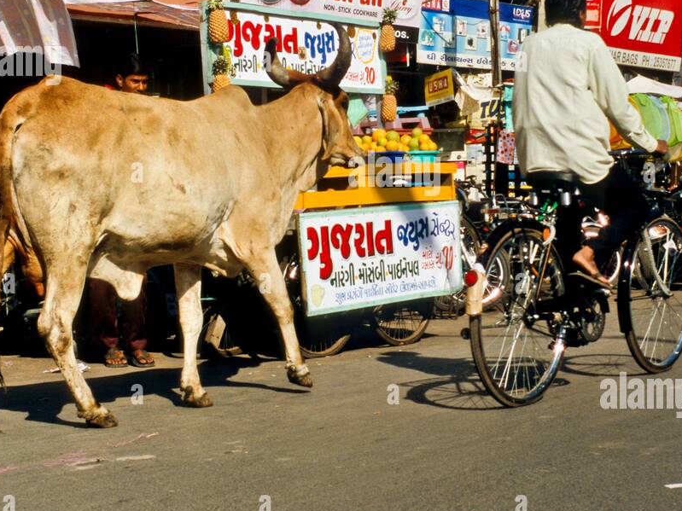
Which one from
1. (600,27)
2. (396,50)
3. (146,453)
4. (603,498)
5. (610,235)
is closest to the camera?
(603,498)

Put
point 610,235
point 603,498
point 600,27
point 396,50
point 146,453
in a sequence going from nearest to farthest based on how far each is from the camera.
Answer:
point 603,498
point 146,453
point 610,235
point 396,50
point 600,27

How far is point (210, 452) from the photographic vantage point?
6.27 metres

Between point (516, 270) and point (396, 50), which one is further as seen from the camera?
point (396, 50)

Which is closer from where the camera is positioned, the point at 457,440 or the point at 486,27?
the point at 457,440

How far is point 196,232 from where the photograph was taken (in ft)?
24.8

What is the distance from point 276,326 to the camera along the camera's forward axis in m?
9.78

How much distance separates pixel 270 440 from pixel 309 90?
10.6ft

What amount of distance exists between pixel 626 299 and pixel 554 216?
78 cm

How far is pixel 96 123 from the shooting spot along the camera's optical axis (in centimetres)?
701

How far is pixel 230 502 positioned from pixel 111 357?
15.4 ft

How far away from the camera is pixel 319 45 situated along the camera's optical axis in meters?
11.2

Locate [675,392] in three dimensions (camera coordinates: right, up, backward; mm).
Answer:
(2046, -841, -7471)

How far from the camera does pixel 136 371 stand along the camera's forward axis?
30.9 feet

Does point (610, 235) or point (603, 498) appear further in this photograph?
point (610, 235)

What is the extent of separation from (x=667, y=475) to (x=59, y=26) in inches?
337

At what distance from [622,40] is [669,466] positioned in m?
21.4

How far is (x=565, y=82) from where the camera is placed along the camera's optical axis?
7087 millimetres

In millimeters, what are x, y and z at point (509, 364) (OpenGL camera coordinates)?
(976, -634, -7123)

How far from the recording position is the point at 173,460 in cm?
608

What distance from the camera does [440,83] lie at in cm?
1889

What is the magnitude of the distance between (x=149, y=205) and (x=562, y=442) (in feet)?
9.09

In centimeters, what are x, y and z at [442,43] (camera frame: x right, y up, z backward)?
(176, 366, -2109)
